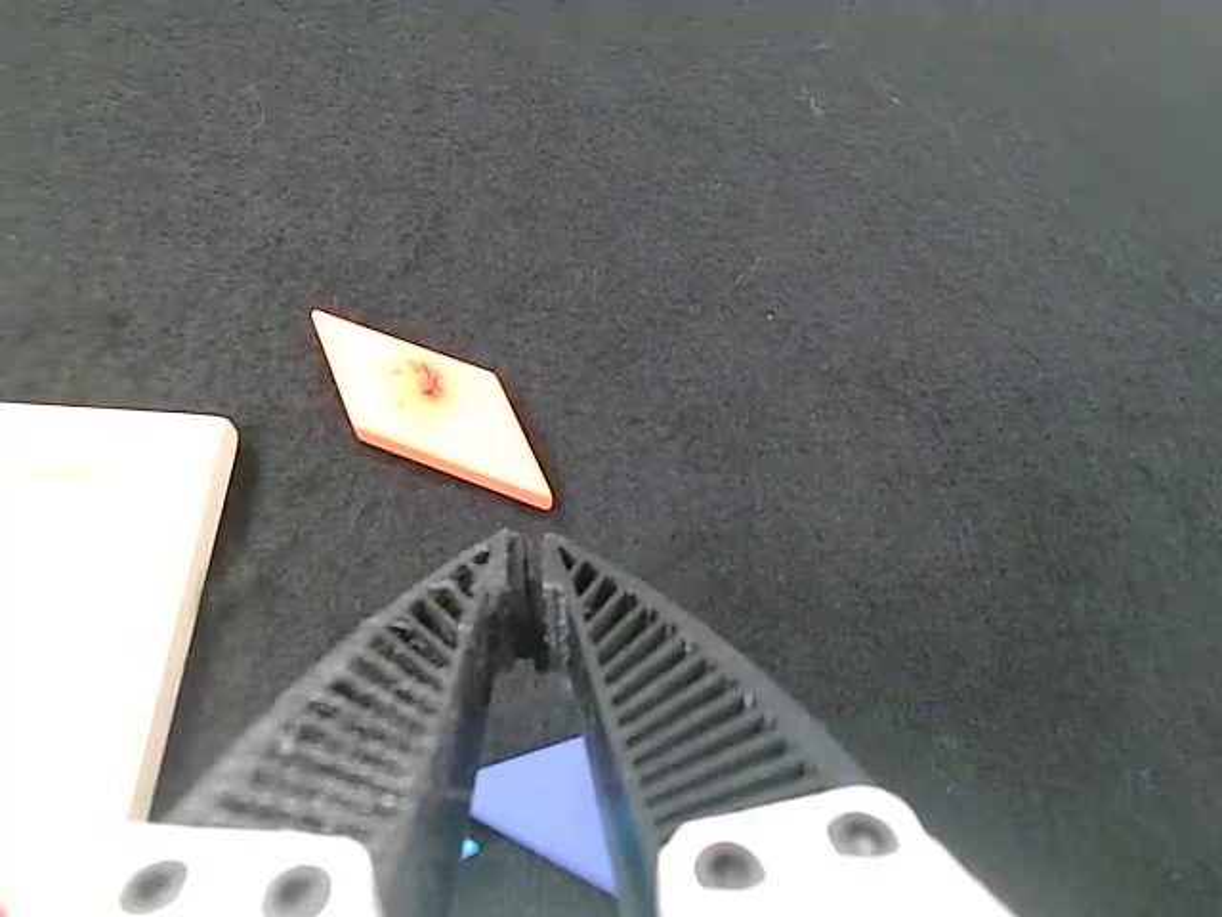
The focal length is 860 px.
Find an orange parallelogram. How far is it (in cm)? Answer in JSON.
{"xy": [430, 405], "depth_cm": 20.0}
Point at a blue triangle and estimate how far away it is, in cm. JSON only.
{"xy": [545, 803], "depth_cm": 16.1}
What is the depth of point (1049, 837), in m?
0.173
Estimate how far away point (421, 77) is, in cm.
26.5
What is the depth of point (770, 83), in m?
0.276
